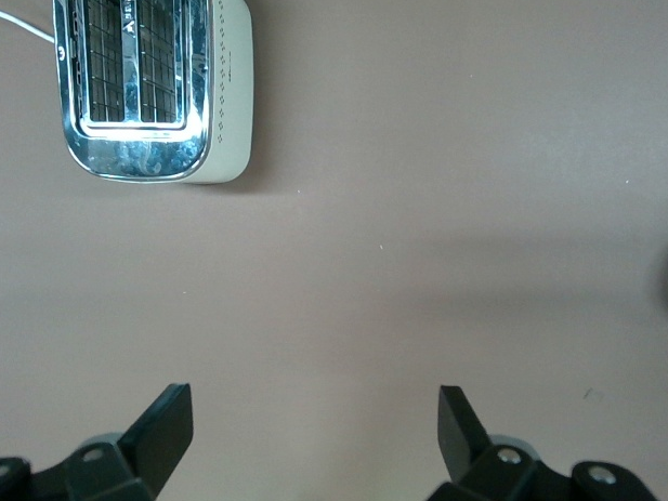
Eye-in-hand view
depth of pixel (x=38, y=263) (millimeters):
630
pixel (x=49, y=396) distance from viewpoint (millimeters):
660
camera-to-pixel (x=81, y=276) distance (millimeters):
628
